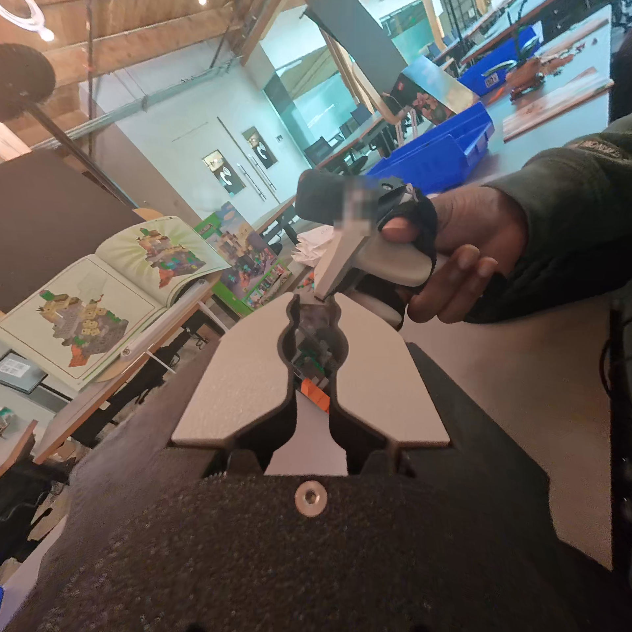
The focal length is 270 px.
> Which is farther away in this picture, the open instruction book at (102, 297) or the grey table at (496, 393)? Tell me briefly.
The farther one is the open instruction book.
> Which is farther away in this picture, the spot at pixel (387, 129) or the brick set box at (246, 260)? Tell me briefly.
The farther one is the spot at pixel (387, 129).
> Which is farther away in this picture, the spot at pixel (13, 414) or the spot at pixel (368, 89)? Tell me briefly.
The farther one is the spot at pixel (13, 414).
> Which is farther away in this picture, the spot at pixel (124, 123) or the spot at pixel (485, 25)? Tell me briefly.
The farther one is the spot at pixel (124, 123).
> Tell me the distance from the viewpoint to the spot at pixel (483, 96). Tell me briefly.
Estimated at 1070 mm.
